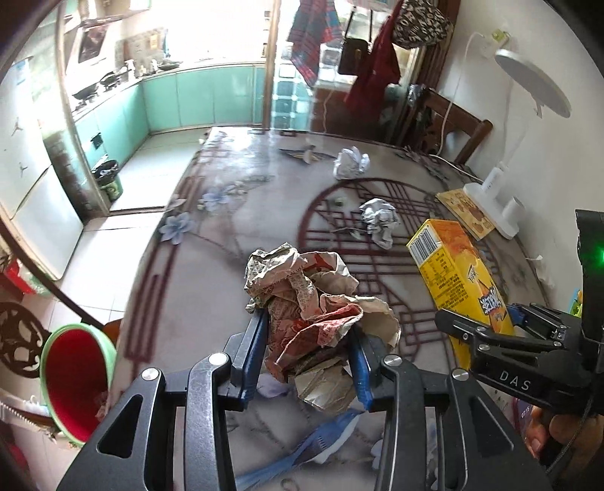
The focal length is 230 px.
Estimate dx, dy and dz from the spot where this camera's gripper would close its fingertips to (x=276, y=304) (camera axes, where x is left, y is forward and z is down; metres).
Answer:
(0.013, -0.015, -0.010)

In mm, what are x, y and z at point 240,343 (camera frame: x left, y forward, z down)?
(25, 87, 35)

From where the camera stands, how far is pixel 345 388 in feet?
0.322

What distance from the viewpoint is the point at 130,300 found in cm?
24.7

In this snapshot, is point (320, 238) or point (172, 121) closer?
point (320, 238)

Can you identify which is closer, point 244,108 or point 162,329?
point 162,329

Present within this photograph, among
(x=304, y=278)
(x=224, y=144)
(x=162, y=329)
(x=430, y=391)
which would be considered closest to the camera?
(x=430, y=391)

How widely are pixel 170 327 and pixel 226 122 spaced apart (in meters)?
2.544

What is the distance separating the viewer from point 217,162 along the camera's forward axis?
44.6cm

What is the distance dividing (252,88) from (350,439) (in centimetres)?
254.6

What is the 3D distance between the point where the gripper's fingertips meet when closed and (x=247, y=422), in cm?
15.9

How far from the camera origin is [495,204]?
48.9cm

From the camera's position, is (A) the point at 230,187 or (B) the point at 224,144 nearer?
(A) the point at 230,187

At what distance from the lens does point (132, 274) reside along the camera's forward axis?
1.041 meters

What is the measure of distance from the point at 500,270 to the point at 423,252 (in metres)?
0.370

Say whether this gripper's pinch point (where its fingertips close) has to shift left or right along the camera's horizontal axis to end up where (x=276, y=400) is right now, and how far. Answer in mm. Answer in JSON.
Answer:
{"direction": "left", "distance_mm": 27}

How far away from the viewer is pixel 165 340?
0.746ft

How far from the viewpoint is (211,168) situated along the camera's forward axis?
1.418ft

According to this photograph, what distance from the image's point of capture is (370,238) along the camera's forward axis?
1.192ft

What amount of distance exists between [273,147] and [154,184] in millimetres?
1517

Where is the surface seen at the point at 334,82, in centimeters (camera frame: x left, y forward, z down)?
(-14.4, 83.8, -78.2)

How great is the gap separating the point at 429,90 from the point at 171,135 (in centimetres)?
249.0

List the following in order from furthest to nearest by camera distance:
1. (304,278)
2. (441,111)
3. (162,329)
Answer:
(441,111)
(162,329)
(304,278)

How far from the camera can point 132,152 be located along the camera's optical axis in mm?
1769

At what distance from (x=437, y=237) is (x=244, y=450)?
0.271m

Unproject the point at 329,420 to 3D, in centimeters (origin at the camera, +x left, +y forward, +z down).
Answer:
(-2.9, 20.0, 17.4)

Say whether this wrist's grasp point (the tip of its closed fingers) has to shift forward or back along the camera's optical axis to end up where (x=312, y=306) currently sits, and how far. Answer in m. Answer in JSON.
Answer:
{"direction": "back", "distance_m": 0.024}
